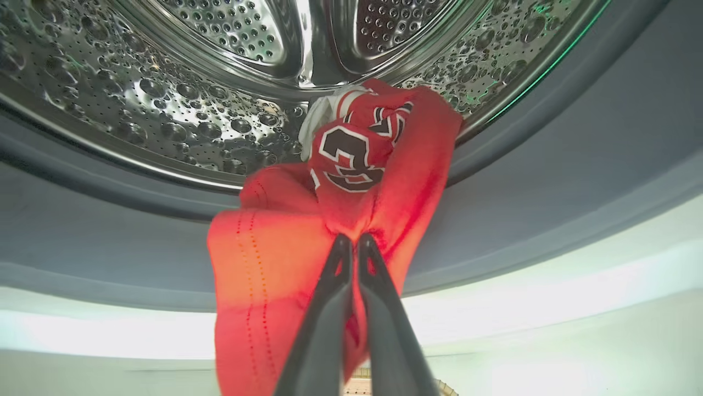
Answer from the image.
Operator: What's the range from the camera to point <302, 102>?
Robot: 15.8 inches
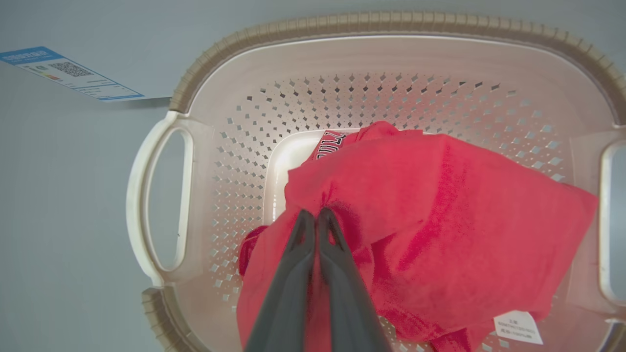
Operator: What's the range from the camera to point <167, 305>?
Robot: 5.7 inches
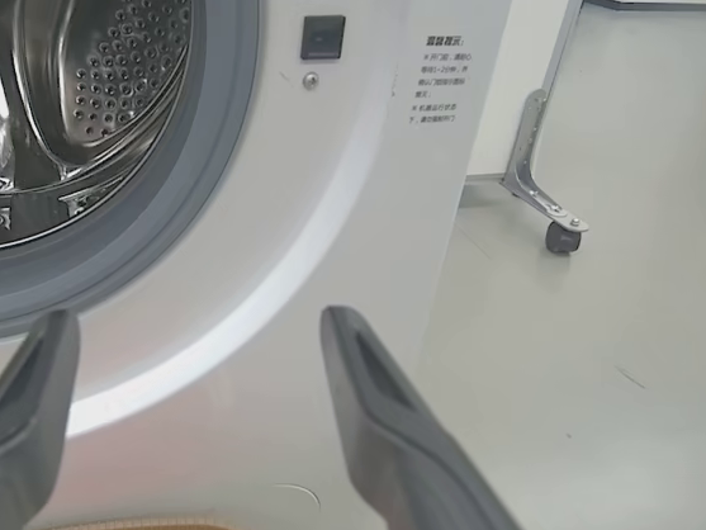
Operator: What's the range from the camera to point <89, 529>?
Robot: 15.9 inches
